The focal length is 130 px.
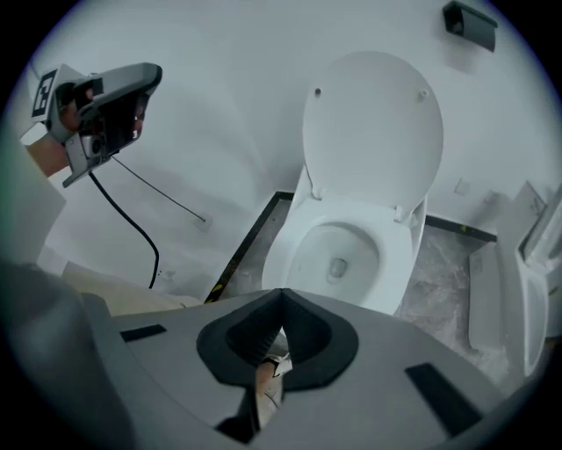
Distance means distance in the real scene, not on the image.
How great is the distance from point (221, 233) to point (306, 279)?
55.5 cm

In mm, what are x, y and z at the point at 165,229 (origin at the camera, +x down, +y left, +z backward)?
(30, 527, -483)

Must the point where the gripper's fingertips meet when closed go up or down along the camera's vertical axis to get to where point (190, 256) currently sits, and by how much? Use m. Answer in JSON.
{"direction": "down", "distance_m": 0.119}

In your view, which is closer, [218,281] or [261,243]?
[218,281]

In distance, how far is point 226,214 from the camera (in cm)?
76.1

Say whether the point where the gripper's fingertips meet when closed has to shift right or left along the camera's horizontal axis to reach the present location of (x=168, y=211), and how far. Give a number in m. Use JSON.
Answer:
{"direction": "left", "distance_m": 0.504}

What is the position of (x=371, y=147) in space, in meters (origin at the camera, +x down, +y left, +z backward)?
(-0.198, -0.233, -0.280)

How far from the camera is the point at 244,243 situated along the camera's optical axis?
35.68 inches

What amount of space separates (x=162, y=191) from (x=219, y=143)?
15.12 inches

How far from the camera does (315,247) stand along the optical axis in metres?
0.494

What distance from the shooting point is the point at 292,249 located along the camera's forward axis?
38.5cm

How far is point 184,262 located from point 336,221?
2.373ft

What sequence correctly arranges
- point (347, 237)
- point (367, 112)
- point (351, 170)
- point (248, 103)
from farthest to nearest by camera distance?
point (248, 103)
point (347, 237)
point (351, 170)
point (367, 112)

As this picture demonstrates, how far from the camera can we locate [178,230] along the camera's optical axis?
0.536 metres

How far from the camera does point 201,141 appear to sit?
54.2 cm

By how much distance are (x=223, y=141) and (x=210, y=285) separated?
0.848 m

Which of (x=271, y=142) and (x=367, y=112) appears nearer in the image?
(x=367, y=112)

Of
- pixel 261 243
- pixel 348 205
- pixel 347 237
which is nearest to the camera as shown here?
pixel 348 205

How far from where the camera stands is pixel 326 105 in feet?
0.892

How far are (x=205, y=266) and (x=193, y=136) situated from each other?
0.692 meters

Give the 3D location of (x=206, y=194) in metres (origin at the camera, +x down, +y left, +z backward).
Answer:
(-0.150, 0.398, -0.633)

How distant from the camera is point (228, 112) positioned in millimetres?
609

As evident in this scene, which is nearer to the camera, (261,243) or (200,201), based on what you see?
(200,201)

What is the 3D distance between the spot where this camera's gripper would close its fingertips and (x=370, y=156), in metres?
0.385

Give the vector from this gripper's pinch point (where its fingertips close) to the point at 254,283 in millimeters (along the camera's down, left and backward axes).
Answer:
(322, 170, -669)

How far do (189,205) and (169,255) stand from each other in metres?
0.260

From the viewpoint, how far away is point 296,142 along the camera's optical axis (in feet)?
2.320
